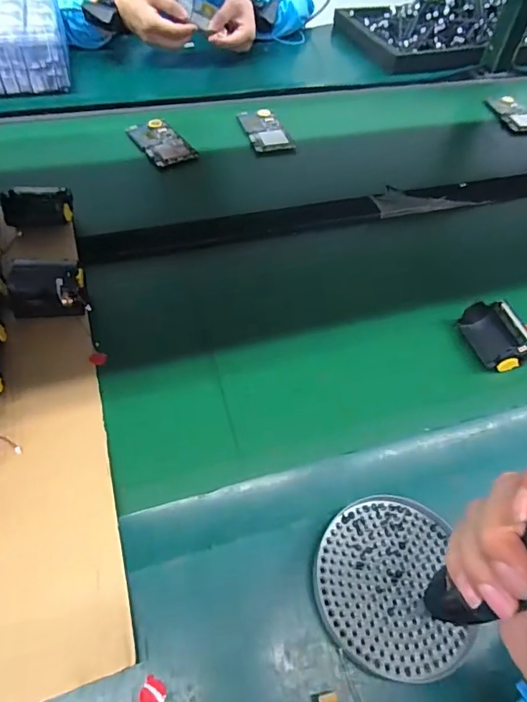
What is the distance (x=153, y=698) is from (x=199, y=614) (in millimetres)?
53

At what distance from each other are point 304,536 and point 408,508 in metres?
0.09

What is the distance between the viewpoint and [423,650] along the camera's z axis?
31.3 cm

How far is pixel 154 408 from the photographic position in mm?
420

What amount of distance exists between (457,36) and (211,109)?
537 millimetres

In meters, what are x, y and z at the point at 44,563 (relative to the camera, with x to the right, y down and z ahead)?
(-0.158, 0.153, 0.330)

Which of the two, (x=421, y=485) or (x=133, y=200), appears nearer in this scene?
(x=421, y=485)

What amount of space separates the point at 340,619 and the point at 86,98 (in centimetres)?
89.5

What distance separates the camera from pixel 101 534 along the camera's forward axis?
0.34 metres

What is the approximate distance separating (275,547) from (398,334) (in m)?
0.26

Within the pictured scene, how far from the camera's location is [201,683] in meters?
0.30

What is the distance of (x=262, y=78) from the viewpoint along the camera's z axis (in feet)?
3.19

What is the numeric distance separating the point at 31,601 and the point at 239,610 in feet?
0.47

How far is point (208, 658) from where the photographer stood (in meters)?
0.31

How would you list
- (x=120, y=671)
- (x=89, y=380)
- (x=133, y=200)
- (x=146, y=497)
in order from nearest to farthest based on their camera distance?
(x=120, y=671), (x=146, y=497), (x=89, y=380), (x=133, y=200)

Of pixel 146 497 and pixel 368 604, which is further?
pixel 146 497

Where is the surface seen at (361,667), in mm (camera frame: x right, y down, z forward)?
(64, 208, 306)

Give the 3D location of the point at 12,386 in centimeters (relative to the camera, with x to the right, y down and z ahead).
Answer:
(-22.9, 3.2, 41.2)

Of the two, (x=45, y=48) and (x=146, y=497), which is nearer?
(x=146, y=497)

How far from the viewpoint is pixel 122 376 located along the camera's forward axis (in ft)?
1.45

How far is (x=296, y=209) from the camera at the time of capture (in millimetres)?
610

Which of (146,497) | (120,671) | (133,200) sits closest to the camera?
(120,671)

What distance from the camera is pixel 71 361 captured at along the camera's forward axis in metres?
0.44
